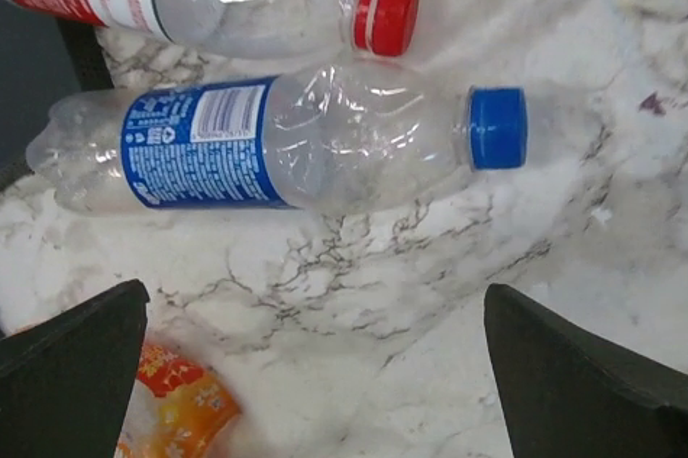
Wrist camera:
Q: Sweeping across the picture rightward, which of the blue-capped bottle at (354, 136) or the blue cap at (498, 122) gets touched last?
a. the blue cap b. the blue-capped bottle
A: a
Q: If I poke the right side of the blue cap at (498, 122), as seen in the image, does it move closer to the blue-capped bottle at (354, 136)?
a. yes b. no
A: a
